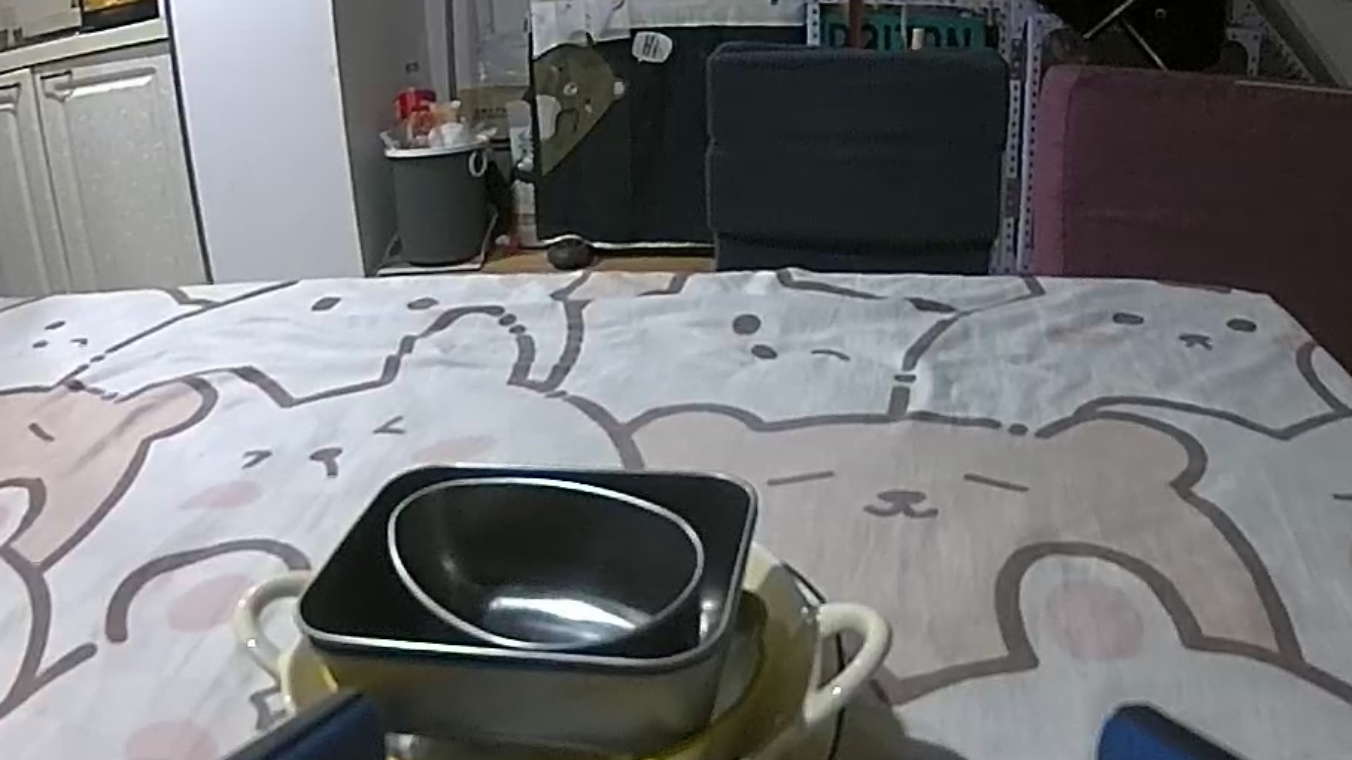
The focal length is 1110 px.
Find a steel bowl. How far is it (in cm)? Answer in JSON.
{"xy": [523, 562], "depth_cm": 38.1}
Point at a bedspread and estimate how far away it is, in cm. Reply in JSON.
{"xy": [1096, 495], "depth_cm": 57.3}
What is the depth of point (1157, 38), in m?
2.098
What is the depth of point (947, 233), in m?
1.480
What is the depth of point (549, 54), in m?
2.389
